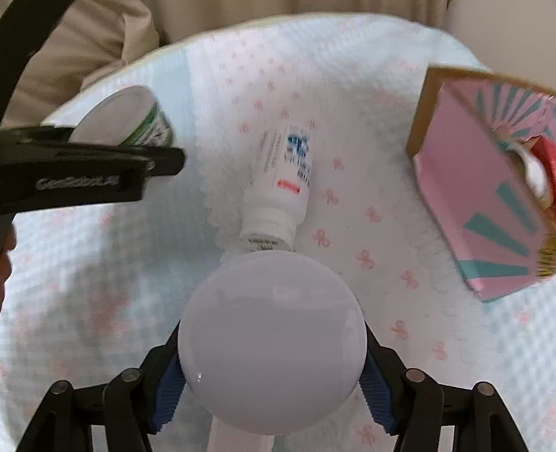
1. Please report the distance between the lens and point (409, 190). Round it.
0.19 meters.
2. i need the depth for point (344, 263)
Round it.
0.16 meters.
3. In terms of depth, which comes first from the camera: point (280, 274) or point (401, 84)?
Point (280, 274).
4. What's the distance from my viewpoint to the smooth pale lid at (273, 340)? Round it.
0.08 meters.
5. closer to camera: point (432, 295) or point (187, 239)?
Point (432, 295).
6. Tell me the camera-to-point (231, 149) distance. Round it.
0.23 meters.
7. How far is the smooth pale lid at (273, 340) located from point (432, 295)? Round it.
0.13 meters.
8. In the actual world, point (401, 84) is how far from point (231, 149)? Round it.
0.24 meters.
